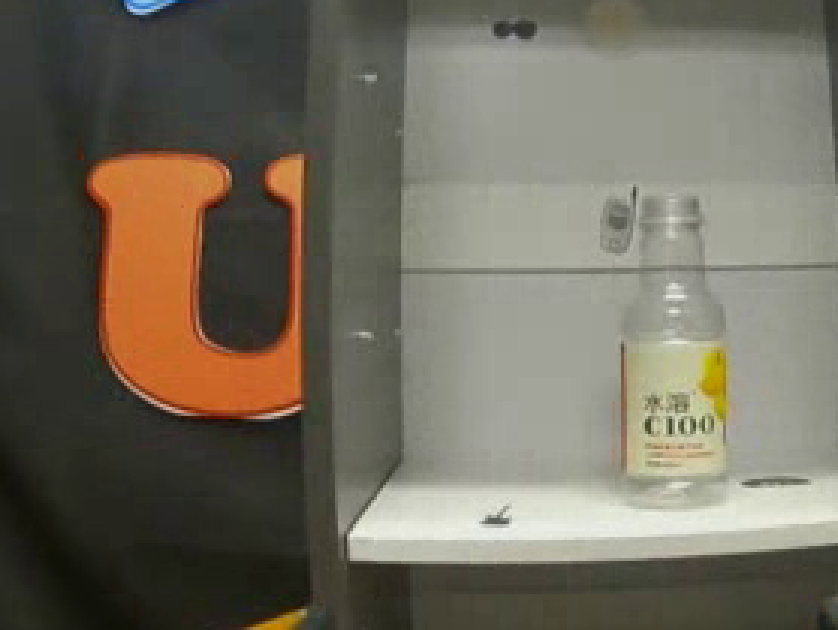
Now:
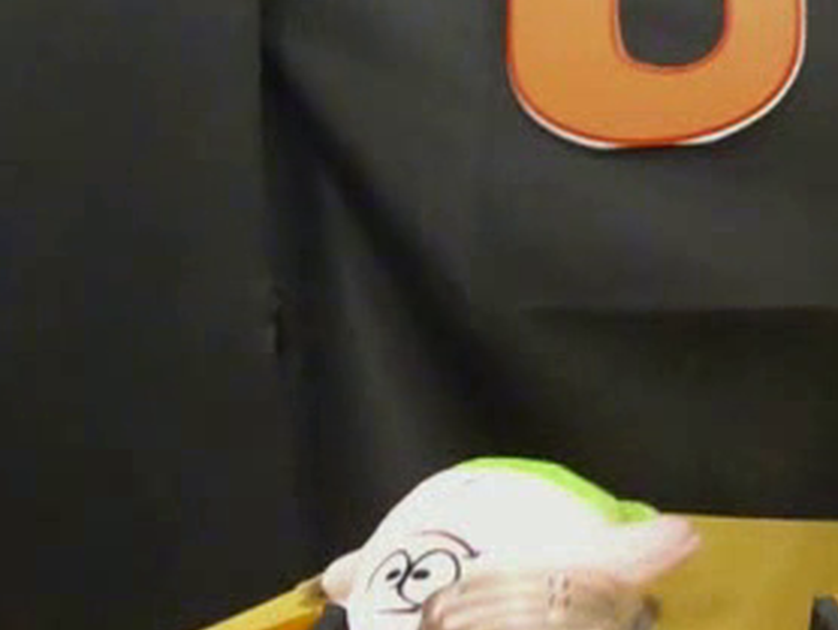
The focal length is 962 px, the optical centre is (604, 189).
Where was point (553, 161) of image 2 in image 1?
[139, 419]
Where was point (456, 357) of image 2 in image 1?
[70, 576]
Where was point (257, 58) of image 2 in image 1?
out of view
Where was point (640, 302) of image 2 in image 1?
[207, 545]
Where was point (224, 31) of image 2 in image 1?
out of view
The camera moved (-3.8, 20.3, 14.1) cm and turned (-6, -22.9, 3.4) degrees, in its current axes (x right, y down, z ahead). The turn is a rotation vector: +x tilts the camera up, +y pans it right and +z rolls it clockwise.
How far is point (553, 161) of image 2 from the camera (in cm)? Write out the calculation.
In image 1: (139, 419)
Lens distortion: too large to triangulate
Depth by eye: about 83.8 cm
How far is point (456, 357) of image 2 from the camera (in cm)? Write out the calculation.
In image 1: (70, 576)
Lens distortion: too large to triangulate
Depth by eye: about 88.3 cm
